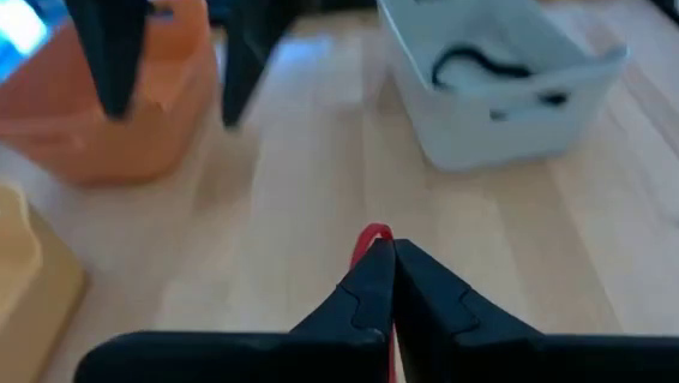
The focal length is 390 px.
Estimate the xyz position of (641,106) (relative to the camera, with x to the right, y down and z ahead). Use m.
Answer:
(0.252, -0.071, 0.309)

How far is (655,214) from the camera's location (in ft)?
0.806

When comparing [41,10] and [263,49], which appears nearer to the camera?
[263,49]

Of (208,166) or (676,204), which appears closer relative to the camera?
(676,204)

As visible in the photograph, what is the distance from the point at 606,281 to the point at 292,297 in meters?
0.192

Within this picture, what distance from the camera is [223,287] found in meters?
0.263

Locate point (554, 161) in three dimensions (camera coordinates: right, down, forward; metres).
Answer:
(0.164, -0.023, 0.286)

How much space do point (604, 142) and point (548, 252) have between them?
0.117 m

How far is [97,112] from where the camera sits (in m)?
0.415

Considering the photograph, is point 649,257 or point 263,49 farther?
point 649,257

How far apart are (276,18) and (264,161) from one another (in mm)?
171

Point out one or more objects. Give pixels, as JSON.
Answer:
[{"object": "red band", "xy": [374, 228]}, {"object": "orange basket", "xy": [106, 124]}]

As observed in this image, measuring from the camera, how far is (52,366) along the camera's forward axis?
0.246 metres

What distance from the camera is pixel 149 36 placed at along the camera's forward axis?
16.99 inches

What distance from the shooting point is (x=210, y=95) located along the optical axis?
40.5cm

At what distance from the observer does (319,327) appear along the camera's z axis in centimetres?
5.9

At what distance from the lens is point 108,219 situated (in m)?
0.319

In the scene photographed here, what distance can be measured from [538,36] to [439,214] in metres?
0.190
